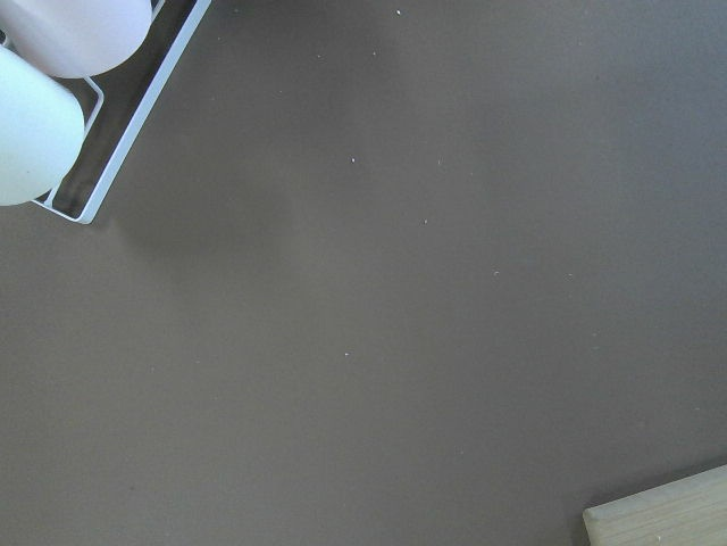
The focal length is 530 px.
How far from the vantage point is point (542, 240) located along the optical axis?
0.365 m

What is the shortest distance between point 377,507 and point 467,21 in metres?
0.341

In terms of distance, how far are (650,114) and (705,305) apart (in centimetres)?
13.9

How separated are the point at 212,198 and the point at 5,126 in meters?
0.138

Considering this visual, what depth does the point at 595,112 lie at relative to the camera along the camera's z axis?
1.215ft

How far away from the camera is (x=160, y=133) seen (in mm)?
366

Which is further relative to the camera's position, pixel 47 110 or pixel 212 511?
pixel 212 511

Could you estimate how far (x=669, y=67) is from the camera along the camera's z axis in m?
0.373

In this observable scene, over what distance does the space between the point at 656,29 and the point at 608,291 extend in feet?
0.626

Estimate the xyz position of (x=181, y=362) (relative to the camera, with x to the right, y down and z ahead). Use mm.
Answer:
(-124, 58, 358)

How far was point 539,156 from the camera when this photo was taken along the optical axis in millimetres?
368

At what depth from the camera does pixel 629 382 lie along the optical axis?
0.361 meters

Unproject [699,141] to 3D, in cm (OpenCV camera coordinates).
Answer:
(23.6, -9.5, 37.0)

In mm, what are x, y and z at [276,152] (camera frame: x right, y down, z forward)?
(-61, -85, 366)

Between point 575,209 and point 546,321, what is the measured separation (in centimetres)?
8.0

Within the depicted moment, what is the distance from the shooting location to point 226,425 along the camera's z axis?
0.356 meters

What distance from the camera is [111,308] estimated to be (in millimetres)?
359

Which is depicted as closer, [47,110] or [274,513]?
[47,110]

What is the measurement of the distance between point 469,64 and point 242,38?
160mm

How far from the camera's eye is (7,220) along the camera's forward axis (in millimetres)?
361
